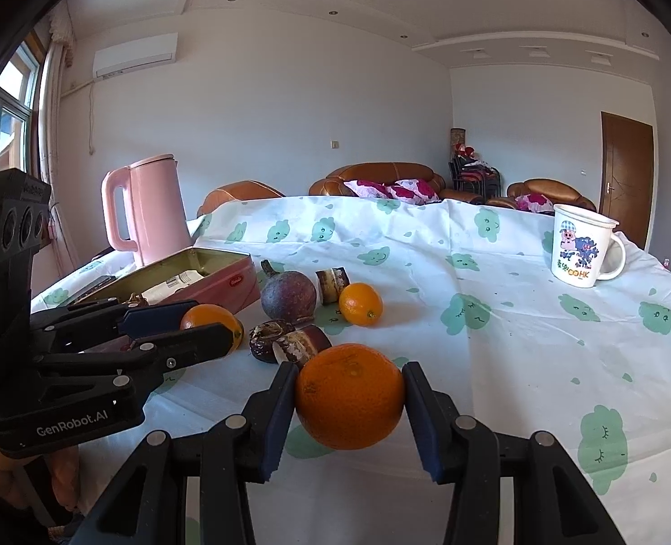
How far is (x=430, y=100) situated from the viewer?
141.86 inches

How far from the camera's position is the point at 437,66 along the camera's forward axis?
137.27 inches

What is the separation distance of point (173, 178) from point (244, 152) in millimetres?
2193

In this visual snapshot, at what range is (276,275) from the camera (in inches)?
9.24

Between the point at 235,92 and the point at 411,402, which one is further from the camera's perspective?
the point at 235,92

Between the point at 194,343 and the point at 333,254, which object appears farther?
the point at 333,254

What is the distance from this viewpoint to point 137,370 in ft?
0.275

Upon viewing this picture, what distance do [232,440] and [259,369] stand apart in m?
0.129

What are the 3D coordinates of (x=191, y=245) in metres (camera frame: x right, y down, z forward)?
(-0.313, -0.064, 0.545)

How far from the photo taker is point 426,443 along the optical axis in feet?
0.233

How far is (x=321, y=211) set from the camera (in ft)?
1.674

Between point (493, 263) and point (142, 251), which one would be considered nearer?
point (493, 263)

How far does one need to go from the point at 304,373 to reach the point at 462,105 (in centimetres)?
520.7

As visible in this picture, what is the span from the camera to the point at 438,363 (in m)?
0.175

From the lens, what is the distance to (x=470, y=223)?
0.408 m

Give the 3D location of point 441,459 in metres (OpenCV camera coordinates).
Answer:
(0.029, 0.051, 0.059)

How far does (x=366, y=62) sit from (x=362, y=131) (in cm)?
101.6

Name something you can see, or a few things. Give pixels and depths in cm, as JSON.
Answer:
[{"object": "printed mug", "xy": [577, 246], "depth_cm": 24.8}, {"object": "larger orange", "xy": [350, 397], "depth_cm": 9.1}, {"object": "pink kettle", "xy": [144, 208], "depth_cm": 44.2}]
